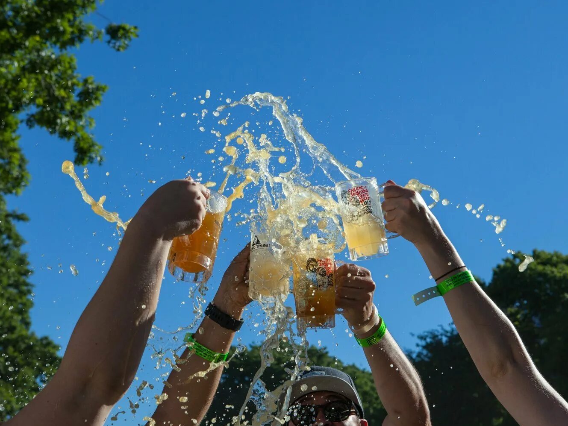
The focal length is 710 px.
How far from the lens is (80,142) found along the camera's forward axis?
953 centimetres

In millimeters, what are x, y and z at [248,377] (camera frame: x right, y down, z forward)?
(-1163, 5381, 23304)

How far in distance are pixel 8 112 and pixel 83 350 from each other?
8.47 m

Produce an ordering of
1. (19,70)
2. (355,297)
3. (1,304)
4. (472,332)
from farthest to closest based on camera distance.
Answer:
1. (1,304)
2. (19,70)
3. (355,297)
4. (472,332)

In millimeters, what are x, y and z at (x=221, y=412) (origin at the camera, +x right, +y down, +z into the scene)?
(-1622, 5188, 18561)

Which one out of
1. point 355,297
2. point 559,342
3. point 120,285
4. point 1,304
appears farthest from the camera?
point 559,342

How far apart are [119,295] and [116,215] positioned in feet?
3.67

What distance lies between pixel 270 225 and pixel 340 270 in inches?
13.3

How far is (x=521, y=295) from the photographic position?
103 feet

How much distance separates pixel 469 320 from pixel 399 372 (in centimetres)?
75

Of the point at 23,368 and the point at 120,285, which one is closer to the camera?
the point at 120,285

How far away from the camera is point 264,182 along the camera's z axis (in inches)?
120

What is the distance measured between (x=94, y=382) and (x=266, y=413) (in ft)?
3.67

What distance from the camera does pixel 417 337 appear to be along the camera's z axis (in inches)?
1282

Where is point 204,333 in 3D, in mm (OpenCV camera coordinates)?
(-312, 473, 2828)

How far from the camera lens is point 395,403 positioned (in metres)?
2.88

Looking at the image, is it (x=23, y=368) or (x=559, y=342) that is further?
(x=559, y=342)

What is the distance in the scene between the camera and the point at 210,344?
9.18ft

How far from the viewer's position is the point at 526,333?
97.9 ft

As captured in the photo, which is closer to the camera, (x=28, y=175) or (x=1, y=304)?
(x=28, y=175)

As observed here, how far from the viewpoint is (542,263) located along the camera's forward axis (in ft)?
107

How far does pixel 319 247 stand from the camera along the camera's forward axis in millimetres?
2805

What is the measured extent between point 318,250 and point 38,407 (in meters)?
1.30
